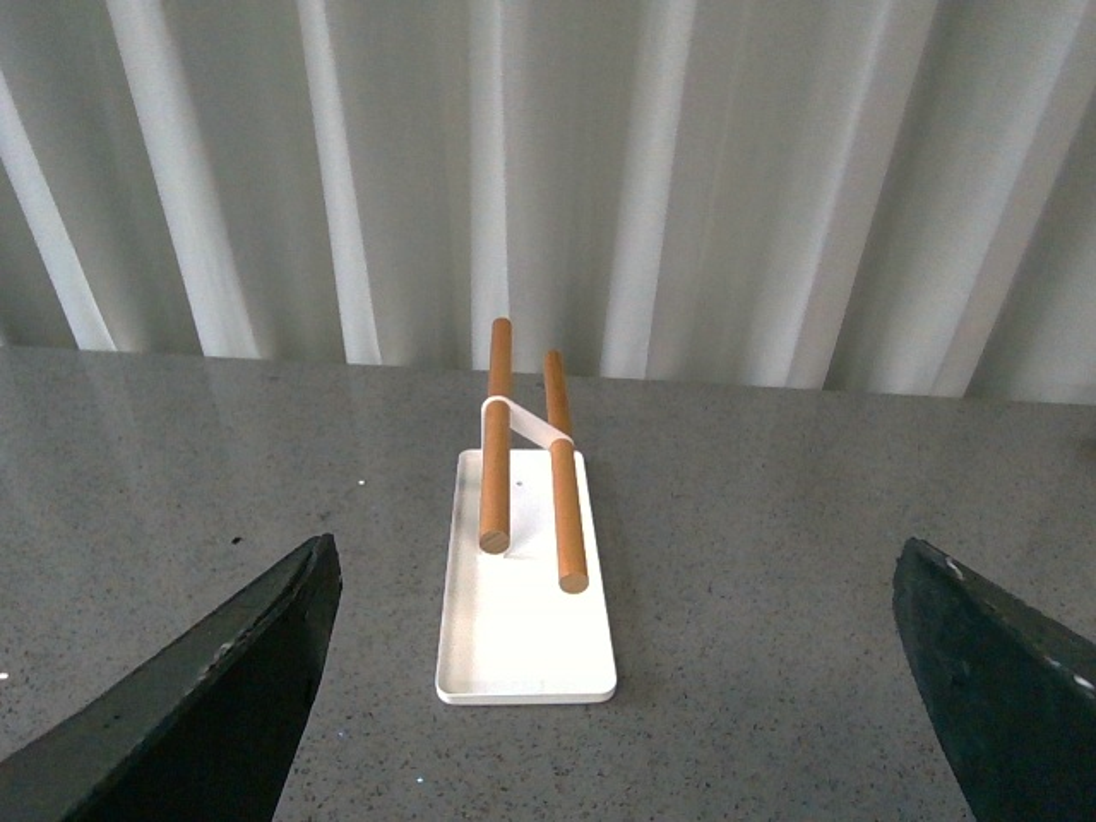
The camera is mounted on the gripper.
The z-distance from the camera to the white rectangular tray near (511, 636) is 0.44m.
